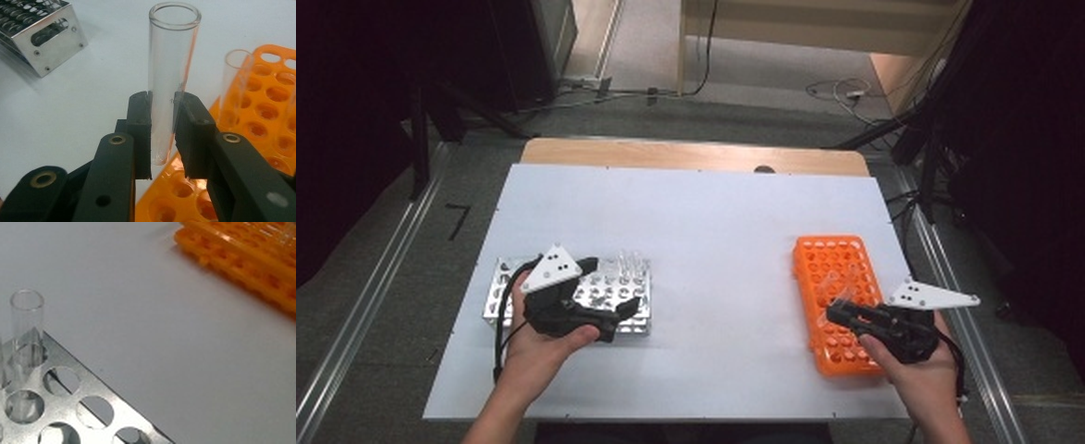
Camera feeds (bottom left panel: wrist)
Need to know the nearer one: point (220, 438) or point (230, 235). Format: JSON
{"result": "point (220, 438)"}
Which has the lower depth value, point (117, 381) or point (100, 241)? Format: JSON
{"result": "point (117, 381)"}
How far apart, point to point, are point (62, 270) and point (100, 241)? (Unit: centimeters) Format: JSON
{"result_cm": 8.0}
Of point (62, 270) and point (125, 354), which has the smaller depth? Format: JSON
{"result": "point (125, 354)"}
Any idea how far point (117, 381) is from point (220, 438)? (Unit: centimeters) Format: JSON
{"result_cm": 8.6}
